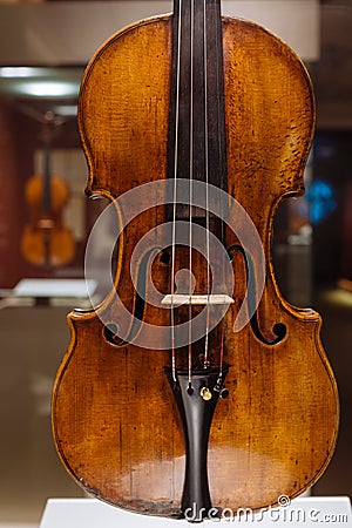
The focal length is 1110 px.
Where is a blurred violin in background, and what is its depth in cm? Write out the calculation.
Location: (47, 214)
Edge pixels: (47, 113), (47, 268)
Size in pixels = 268 - 113 = 155 px
Real size ~ 58.0 cm
Depth = focal length * real size / size in pixels = 1110 * 58.0 / 155 = 415.4 cm
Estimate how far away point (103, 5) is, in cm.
401.2
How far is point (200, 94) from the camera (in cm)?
302.0
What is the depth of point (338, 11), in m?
3.966
